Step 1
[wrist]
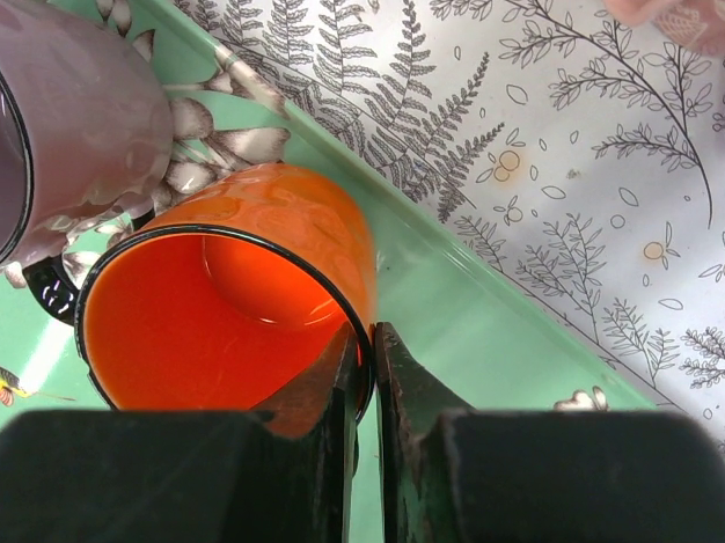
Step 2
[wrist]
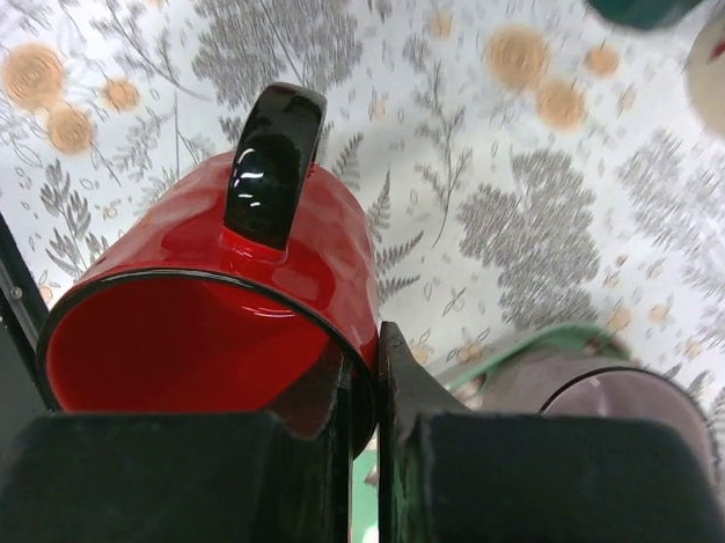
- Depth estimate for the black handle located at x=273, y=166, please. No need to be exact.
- 3 inches
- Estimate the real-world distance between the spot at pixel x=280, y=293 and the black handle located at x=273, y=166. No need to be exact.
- 1 inch
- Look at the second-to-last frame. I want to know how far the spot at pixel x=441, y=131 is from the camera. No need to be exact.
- 8 inches
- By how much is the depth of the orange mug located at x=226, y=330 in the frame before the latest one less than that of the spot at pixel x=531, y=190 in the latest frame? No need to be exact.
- 4 inches
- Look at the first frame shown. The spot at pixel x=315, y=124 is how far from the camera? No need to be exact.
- 7 inches
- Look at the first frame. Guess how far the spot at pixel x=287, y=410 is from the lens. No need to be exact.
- 3 inches
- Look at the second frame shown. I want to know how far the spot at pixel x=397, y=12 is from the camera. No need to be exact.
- 11 inches
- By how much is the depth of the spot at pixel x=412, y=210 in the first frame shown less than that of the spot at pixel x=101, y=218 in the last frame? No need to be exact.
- 4 inches
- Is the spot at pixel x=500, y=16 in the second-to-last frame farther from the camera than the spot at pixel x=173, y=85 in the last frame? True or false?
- False
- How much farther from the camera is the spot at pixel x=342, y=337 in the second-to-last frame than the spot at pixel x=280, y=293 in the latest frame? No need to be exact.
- 1 inch
